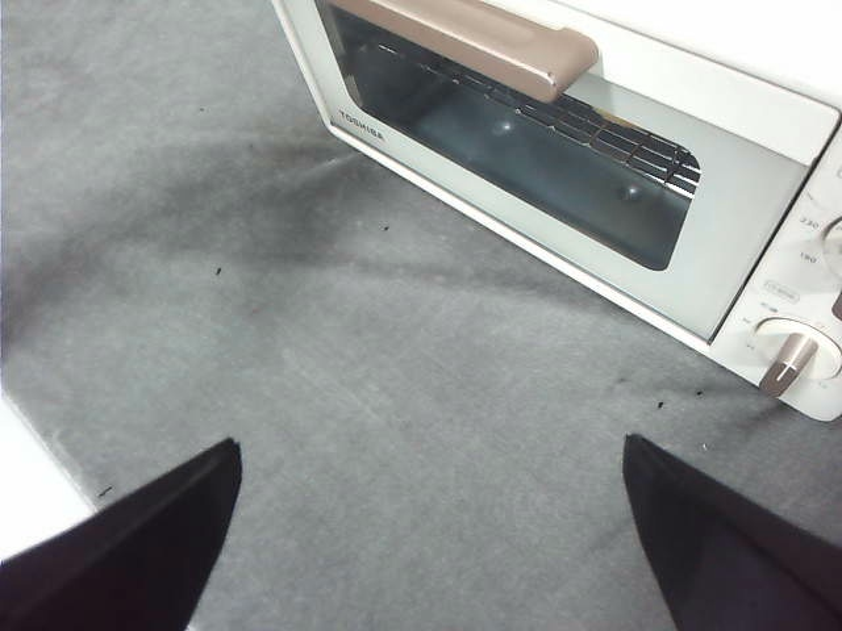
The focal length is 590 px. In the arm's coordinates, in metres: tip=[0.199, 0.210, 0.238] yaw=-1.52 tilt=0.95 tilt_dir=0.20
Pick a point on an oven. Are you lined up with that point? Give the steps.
Oven: pixel (626, 196)
Spot straight below the gripper: (516, 594)
Gap right in the image ≈ 0.091 m
Gap up in the image ≈ 0.231 m
Image right, in the arm's axes = (cos(yaw), sin(yaw)) = (cos(-1.52), sin(-1.52)) = (0.051, -0.999)
Image up, in the arm's axes = (-sin(yaw), cos(yaw)) = (0.999, 0.051)
Move = gap right × image right + gap up × image up = 0.091 × (0.051, -0.999) + 0.231 × (0.999, 0.051) = (0.235, -0.079) m
Target = tip + move = (0.199, 0.210) + (0.235, -0.079) = (0.434, 0.131) m
Length of the move = √(0.235² + (-0.079)²) = 0.248 m
Lined up (within 0.02 m)? 0.248 ≥ 0.02, so no
